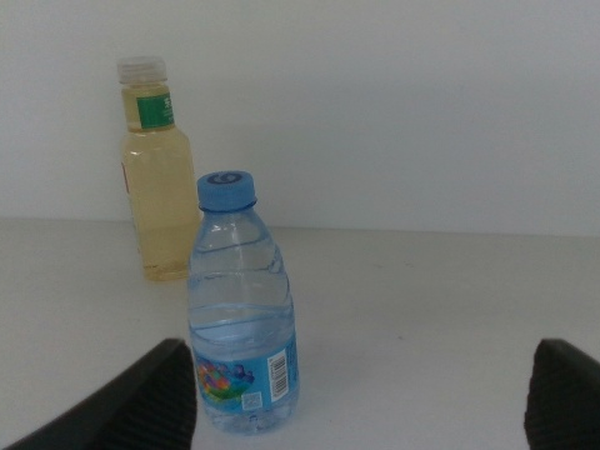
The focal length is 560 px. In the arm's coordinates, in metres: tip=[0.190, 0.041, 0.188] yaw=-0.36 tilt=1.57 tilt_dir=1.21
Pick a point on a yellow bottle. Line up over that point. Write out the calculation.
Yellow bottle: pixel (156, 169)
Spot straight below the gripper: below the picture
Error right in the picture ≈ -0.166 m
Error up in the picture ≈ 0.393 m
Picture right, in the arm's axes = (cos(yaw), sin(yaw)) = (cos(-0.36), sin(-0.36)) = (0.936, -0.352)
Picture up, in the arm's axes = (-sin(yaw), cos(yaw)) = (0.352, 0.936)
Move = error right × picture right + error up × picture up = -0.166 × (0.936, -0.352) + 0.393 × (0.352, 0.936) = (-0.017, 0.426) m
Target = tip + move = (0.190, 0.041) + (-0.017, 0.426) = (0.173, 0.467) m
Distance to move = √((-0.017)² + 0.426²) = 0.426 m
Lined up before moving (within 0.02 m)? 0.426 ≥ 0.02, so no
